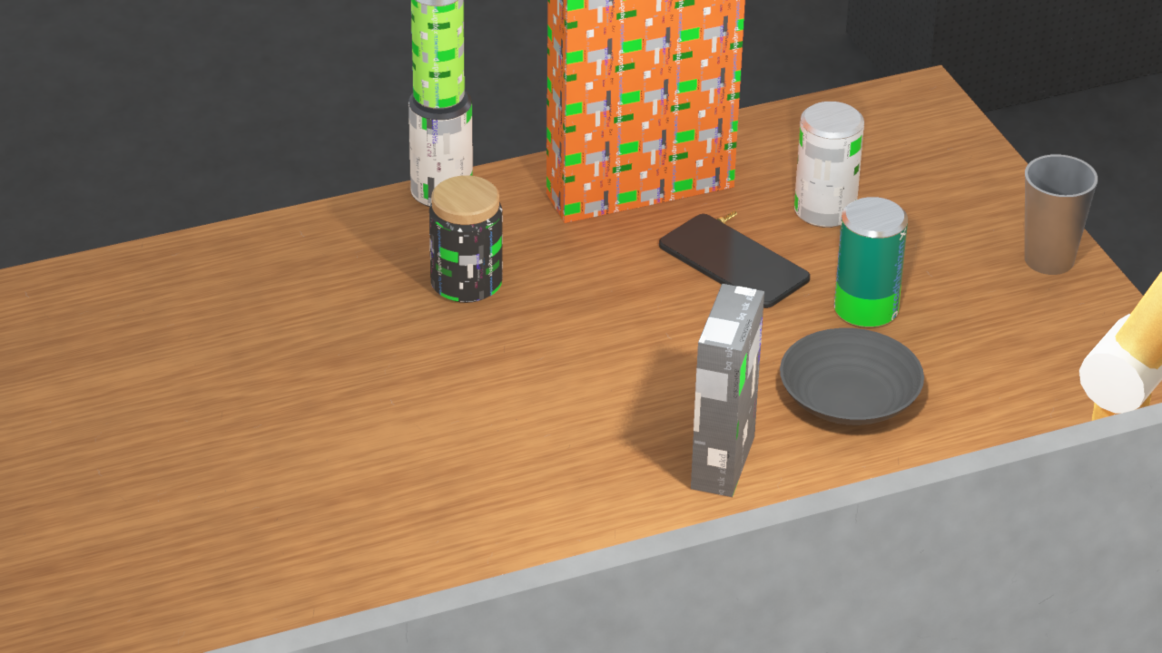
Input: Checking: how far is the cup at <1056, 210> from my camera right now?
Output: Approximately 10.0 feet.
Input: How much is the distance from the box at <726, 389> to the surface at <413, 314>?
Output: The distance is about 1.4 feet.
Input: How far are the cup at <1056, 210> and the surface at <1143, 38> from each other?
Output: I'd say 6.1 feet.
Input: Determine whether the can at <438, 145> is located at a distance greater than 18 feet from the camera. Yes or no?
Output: No
